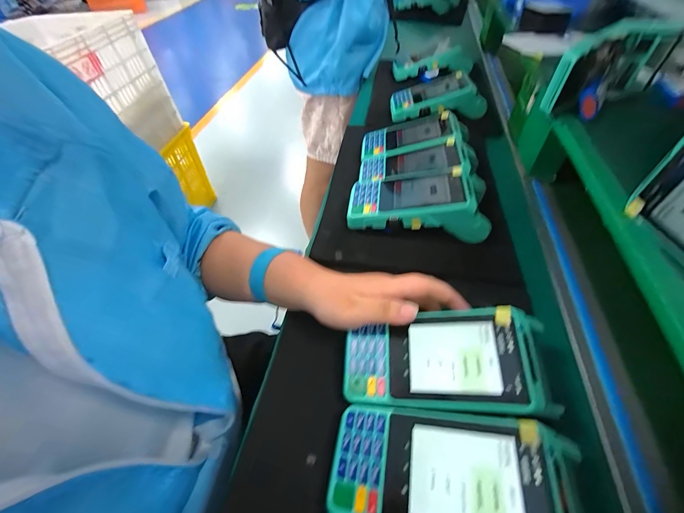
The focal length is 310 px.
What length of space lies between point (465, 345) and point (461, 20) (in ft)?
4.120

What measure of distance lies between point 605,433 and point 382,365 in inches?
7.58

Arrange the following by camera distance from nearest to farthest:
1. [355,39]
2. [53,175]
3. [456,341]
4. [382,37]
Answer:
1. [53,175]
2. [456,341]
3. [355,39]
4. [382,37]

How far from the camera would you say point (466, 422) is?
220 mm

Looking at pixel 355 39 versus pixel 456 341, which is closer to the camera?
pixel 456 341

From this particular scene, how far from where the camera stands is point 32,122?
0.571 feet

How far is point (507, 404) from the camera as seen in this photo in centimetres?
21.7

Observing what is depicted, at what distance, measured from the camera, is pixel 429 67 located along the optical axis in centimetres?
70.5

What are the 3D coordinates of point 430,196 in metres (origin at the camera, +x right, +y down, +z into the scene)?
(0.107, -0.073, 0.373)

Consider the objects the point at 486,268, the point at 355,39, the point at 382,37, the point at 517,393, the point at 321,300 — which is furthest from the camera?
the point at 382,37

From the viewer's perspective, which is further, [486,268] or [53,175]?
[486,268]

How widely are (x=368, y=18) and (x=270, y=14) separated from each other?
0.245m

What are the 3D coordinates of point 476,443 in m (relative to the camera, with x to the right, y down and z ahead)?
(0.091, 0.127, 0.209)

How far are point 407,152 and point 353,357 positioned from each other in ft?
1.063

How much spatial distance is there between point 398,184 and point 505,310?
8.64 inches

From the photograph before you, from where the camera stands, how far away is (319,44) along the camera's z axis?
715 millimetres

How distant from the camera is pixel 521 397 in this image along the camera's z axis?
0.217 m

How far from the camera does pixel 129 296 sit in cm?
20.1

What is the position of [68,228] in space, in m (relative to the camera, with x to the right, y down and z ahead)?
(-0.161, -0.016, 0.182)

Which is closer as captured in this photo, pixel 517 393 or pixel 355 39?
pixel 517 393

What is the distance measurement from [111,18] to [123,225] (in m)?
1.305

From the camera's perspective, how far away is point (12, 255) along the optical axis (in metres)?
0.134

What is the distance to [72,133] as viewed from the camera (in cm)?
19.2
